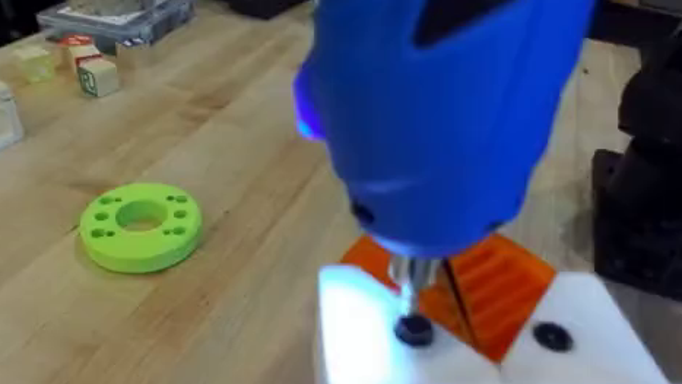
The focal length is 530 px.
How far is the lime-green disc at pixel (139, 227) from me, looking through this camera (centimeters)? That's 40 centimeters.
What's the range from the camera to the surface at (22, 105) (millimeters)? The camera is 532 millimeters from the surface at (22, 105).
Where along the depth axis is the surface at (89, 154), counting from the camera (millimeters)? Depth: 477 millimeters.
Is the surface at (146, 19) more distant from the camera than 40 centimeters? yes
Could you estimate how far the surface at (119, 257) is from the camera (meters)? That's 0.36 meters.
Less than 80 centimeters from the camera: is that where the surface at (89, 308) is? yes
